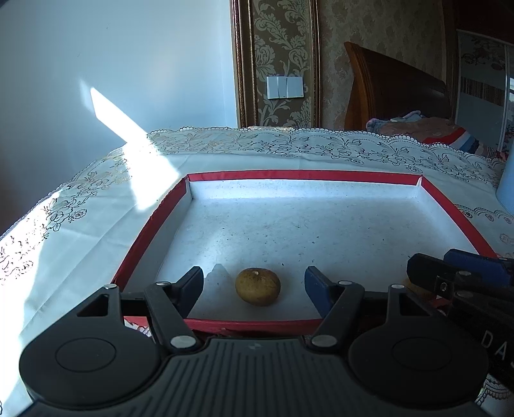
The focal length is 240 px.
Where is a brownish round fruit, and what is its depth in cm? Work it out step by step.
Pixel: (257, 285)
Edges: (234, 284), (280, 289)
Size in the image = √((280 − 234)² + (289 − 284)²) = 46 px
Physical size ≈ 3.1 cm
Distance from the camera = focal length × physical size / size in the image = 240 × 3.1 / 46 = 16.2 cm
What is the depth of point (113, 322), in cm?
6.1
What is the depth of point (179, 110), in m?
0.77
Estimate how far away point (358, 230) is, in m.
0.23
